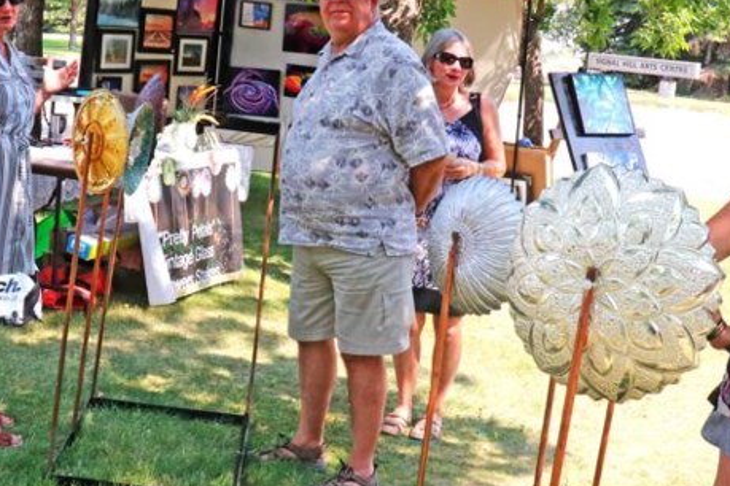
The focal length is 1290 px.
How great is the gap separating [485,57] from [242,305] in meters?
5.59

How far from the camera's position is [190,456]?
4.58 meters

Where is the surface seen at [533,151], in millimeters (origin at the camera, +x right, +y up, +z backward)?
(1264, 683, -9743)

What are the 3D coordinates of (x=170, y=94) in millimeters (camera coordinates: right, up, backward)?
(-1566, 1196, -10441)

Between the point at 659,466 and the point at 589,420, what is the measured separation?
70cm

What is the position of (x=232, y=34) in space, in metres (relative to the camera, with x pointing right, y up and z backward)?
(-1.10, 1.73, -10.77)

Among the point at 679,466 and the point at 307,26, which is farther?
the point at 307,26

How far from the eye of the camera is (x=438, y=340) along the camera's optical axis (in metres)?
3.22

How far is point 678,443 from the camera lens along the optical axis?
5500mm

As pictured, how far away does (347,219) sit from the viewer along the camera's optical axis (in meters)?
4.17

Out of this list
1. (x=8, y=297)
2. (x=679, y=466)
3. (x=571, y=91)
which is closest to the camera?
(x=679, y=466)

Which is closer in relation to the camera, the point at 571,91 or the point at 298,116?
the point at 298,116

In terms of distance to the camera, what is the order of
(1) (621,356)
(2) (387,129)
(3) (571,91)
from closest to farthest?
(1) (621,356)
(2) (387,129)
(3) (571,91)

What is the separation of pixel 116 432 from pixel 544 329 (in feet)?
8.63

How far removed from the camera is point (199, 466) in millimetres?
4519

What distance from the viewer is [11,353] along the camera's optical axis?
572 centimetres

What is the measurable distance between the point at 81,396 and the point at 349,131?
61.6 inches

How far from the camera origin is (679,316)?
2.44 m

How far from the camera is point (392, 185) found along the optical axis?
4164 mm

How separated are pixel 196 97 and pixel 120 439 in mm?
2838

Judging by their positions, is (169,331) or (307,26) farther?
(307,26)

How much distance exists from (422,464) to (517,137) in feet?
22.9

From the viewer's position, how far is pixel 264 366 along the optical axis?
611 centimetres
